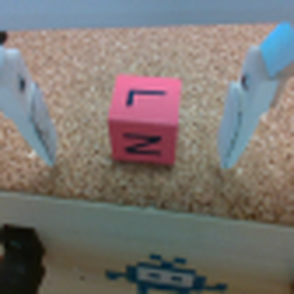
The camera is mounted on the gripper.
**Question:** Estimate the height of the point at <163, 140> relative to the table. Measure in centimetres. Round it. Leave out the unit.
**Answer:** 2

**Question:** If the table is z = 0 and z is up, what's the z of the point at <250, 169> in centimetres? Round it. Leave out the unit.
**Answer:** 0

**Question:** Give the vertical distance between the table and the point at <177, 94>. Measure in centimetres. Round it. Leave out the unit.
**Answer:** 4

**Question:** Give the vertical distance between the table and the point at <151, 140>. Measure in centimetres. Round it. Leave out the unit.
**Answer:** 2

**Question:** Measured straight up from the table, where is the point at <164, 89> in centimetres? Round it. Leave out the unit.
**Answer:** 4

